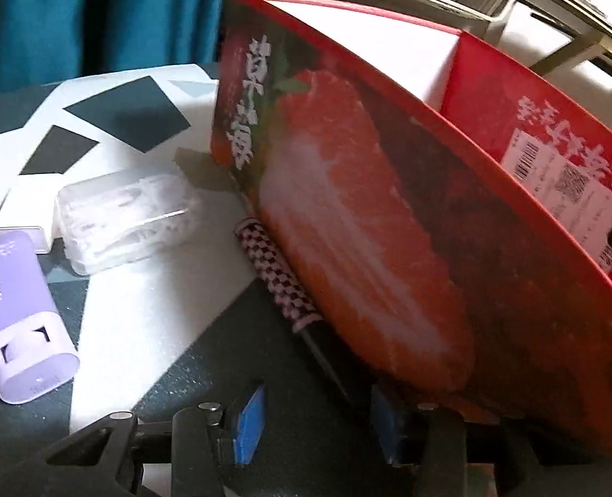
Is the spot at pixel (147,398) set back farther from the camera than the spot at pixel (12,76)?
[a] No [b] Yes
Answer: [a]
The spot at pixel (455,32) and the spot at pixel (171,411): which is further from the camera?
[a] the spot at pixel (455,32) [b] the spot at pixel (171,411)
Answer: [a]
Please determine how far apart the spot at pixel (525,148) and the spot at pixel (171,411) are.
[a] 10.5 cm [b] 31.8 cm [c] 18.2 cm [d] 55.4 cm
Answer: [b]
